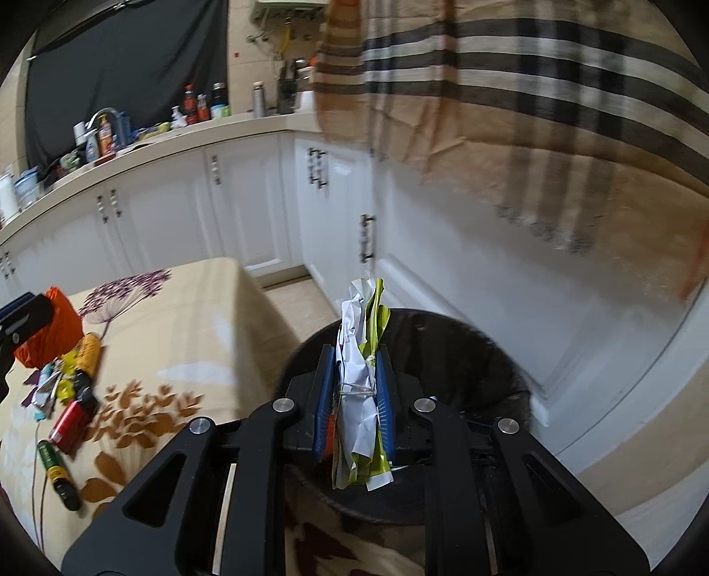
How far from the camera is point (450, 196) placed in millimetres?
369

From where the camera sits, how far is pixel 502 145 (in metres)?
0.212

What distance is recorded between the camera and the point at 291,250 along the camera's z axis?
126.1 cm

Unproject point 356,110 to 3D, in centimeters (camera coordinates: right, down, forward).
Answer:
(0.2, -32.5, 43.5)

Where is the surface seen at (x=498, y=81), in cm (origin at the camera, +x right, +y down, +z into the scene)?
(13.6, -19.6, 17.9)

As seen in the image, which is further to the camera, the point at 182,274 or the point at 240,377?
the point at 182,274

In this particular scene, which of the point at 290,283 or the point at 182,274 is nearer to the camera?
the point at 182,274

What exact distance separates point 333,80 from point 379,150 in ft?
0.587

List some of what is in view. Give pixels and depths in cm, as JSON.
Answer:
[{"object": "black bin", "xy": [510, 368], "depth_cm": 27.9}]

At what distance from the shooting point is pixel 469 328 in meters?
0.337

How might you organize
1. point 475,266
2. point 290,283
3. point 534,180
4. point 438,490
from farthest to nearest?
point 290,283
point 475,266
point 534,180
point 438,490

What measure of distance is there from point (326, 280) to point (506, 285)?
798 mm

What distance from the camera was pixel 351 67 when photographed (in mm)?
382

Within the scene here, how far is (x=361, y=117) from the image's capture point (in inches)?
16.71

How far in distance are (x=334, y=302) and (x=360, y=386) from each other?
94.6 centimetres

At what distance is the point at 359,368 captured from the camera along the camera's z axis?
0.343 feet

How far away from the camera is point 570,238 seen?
7.32 inches

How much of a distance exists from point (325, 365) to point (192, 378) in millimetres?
156
